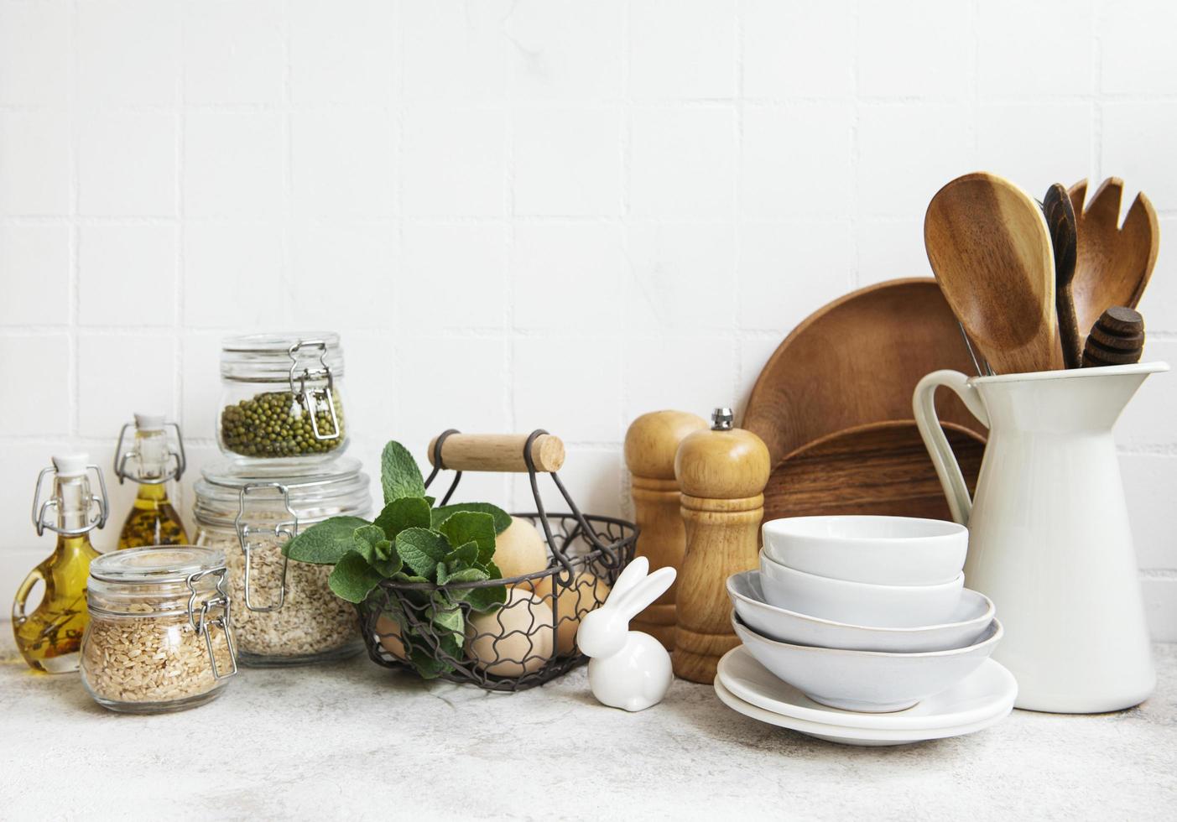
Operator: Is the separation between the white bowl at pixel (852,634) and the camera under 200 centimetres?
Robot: yes
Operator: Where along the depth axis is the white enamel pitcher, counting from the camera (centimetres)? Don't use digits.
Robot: ninety-one centimetres
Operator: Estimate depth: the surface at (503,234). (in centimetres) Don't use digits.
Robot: one hundred thirteen centimetres
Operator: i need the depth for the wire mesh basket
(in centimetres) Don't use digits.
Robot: ninety-five centimetres
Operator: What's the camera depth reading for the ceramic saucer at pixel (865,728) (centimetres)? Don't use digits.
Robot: eighty-two centimetres
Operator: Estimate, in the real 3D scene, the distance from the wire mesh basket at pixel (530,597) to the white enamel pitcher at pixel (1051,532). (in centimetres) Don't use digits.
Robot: thirty-four centimetres
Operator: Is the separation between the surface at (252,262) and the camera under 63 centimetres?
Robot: no
